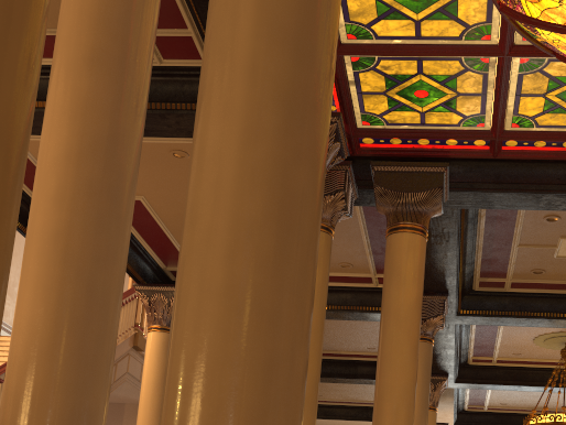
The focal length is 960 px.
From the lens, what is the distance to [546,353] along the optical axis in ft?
47.8

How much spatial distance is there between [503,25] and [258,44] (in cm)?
476

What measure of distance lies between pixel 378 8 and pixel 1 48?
4.56 meters

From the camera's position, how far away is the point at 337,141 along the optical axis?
313 inches

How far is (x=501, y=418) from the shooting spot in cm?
1881

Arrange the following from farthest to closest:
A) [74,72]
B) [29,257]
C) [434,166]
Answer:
[434,166] > [74,72] > [29,257]

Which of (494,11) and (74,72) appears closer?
(74,72)

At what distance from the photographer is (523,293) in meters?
12.0

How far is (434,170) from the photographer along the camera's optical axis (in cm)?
833

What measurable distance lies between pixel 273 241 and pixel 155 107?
587 cm

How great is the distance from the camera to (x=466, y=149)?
28.5 ft

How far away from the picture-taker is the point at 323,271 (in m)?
8.35

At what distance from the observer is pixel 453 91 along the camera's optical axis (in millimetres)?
7842

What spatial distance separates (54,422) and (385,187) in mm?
5546

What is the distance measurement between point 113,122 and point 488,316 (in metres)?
9.28

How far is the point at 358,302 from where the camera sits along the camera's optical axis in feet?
40.8

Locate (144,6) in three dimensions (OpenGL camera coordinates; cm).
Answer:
(-50, 72, -379)

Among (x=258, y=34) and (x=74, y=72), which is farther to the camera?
(x=74, y=72)

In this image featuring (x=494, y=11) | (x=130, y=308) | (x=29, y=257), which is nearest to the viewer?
(x=29, y=257)

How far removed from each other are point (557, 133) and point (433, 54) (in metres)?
1.59

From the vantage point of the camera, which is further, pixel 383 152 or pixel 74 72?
pixel 383 152

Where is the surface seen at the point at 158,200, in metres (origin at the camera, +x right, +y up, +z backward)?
(-1.31, 0.09, -10.50)

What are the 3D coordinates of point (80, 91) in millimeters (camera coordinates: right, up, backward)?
(-701, 397, -3570)
